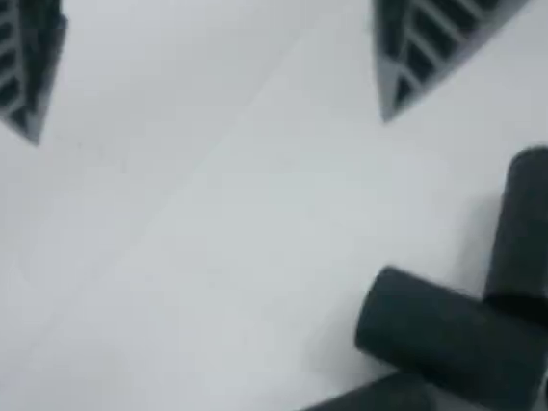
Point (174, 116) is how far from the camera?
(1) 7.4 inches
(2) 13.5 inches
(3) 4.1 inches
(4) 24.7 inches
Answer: 1
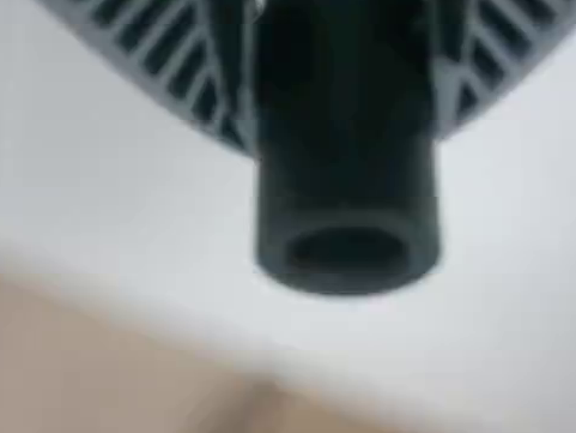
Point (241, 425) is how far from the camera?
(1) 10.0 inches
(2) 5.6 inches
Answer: 1
